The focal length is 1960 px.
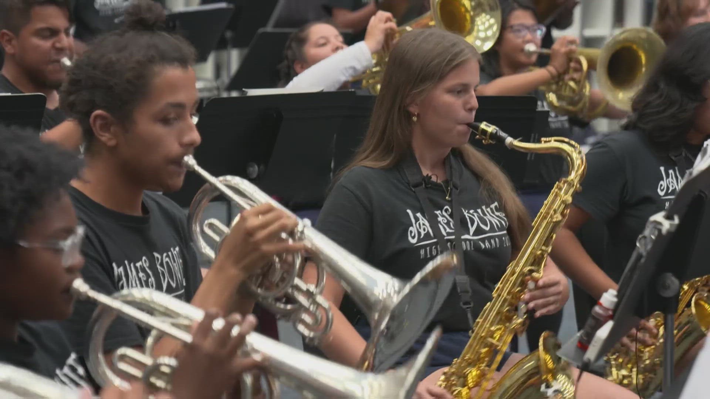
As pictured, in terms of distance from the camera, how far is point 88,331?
3.71 m

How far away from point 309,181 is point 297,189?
6cm

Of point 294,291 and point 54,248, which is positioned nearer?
point 54,248

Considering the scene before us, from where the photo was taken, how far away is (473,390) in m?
5.28

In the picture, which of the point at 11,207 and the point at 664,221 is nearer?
the point at 11,207

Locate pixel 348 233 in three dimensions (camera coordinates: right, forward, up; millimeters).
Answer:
(-16, 5102, -88)

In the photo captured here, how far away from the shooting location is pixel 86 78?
4566 mm

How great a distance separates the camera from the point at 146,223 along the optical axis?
448 cm

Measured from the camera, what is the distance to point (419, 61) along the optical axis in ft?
17.8

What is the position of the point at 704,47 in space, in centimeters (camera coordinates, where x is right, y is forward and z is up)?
(110, 615, 48)

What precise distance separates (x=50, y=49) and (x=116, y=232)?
256cm

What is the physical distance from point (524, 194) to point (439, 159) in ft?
9.05

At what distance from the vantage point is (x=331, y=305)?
495 centimetres

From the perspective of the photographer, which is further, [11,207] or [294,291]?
[294,291]

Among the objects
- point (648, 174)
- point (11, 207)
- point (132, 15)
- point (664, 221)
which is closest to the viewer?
point (11, 207)

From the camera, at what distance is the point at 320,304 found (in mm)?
4250

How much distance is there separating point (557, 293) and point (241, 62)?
468 cm

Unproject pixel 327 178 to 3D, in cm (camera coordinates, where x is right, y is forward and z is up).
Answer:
(-11, 764, 8)

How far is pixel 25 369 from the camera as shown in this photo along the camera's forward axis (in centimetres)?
296

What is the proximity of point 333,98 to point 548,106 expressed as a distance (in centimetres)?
241

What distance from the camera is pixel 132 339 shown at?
399cm

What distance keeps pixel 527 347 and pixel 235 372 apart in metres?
5.31

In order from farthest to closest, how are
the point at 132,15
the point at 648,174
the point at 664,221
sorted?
1. the point at 648,174
2. the point at 132,15
3. the point at 664,221
